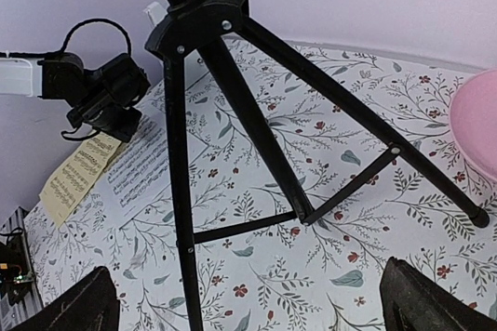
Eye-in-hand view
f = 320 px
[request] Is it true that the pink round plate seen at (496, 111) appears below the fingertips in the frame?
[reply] no
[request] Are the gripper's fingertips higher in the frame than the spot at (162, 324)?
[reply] yes
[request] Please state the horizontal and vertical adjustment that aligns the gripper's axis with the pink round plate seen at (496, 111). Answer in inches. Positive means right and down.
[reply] (12.8, 1.4)
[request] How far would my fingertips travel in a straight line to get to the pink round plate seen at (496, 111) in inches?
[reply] 15.8
